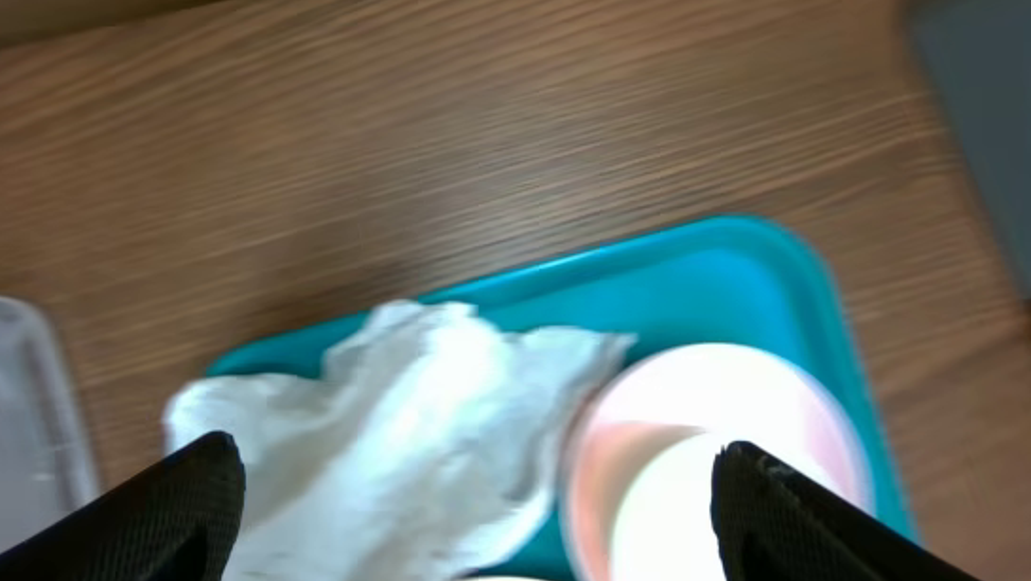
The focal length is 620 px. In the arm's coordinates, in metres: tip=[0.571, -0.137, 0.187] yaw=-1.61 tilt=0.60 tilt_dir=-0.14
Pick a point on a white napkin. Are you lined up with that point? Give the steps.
White napkin: pixel (400, 451)
Spot straight below the gripper: (451, 383)
Error right in the image ≈ -0.020 m
Error up in the image ≈ -0.027 m
Image right, in the arm's axes = (cos(yaw), sin(yaw)) = (cos(-1.61), sin(-1.61)) = (-0.039, -0.999)
Image up, in the arm's axes = (-sin(yaw), cos(yaw)) = (0.999, -0.039)
Move = error right × image right + error up × image up = -0.020 × (-0.039, -0.999) + (-0.027) × (0.999, -0.039) = (-0.026, 0.021) m
Target = tip + move = (0.571, -0.137) + (-0.026, 0.021) = (0.545, -0.116) m
Distance to move = √((-0.026)² + 0.021²) = 0.033 m
Lined up (within 0.02 m)? 0.033 ≥ 0.02, so no
